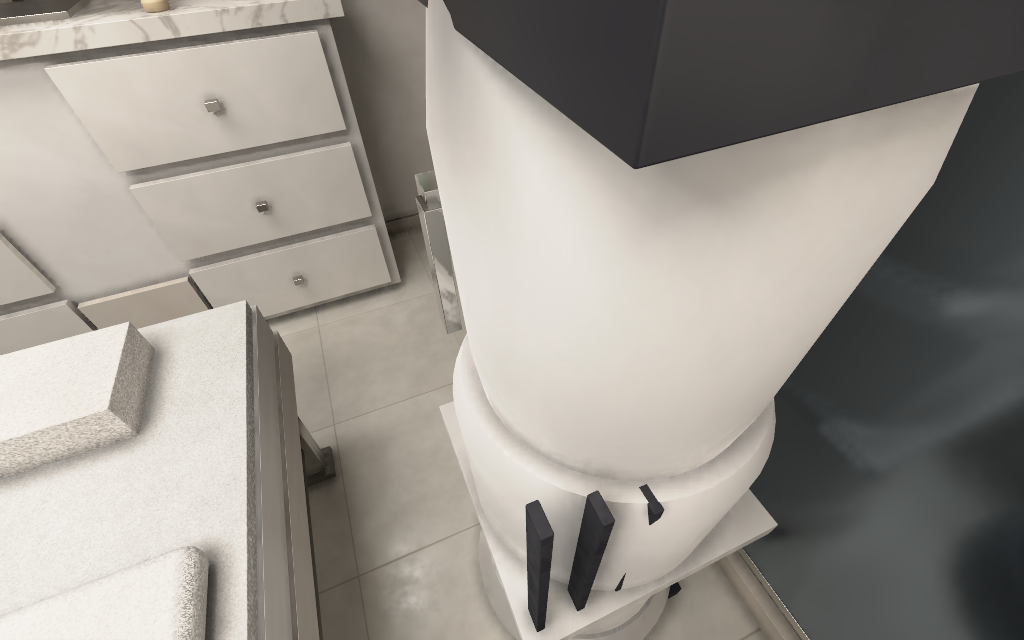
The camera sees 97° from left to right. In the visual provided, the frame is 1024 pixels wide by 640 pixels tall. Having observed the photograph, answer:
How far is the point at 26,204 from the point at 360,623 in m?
1.800

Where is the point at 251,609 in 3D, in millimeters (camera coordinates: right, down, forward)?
(-423, 470, 734)

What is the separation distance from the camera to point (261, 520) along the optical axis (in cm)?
85.8

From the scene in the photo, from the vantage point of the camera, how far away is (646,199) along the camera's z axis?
11.46 inches

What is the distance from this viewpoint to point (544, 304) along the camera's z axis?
39.5 cm

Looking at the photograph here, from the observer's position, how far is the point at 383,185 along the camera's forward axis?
253.6 cm

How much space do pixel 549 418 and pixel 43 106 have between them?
191.6 centimetres

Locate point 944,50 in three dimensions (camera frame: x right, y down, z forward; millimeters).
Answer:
(186, -116, 194)

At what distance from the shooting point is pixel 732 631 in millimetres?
1308

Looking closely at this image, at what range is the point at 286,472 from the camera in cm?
105.2

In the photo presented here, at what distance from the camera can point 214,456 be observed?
910 millimetres

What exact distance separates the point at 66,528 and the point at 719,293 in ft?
3.765

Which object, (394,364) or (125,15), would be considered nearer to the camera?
(125,15)

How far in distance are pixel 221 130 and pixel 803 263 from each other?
1881 millimetres

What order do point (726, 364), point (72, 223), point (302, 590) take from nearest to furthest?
point (726, 364) < point (302, 590) < point (72, 223)

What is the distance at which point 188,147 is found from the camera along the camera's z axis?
1591mm

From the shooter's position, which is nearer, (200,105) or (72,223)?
(200,105)

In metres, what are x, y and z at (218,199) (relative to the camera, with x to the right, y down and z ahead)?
(-1.129, -0.464, 1.740)

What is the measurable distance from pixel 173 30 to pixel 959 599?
2.326 metres

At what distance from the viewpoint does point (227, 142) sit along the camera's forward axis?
5.337ft

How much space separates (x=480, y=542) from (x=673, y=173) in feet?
4.647

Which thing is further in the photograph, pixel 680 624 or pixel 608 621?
pixel 680 624

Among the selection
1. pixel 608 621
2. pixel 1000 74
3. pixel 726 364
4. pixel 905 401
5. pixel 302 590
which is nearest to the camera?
pixel 1000 74
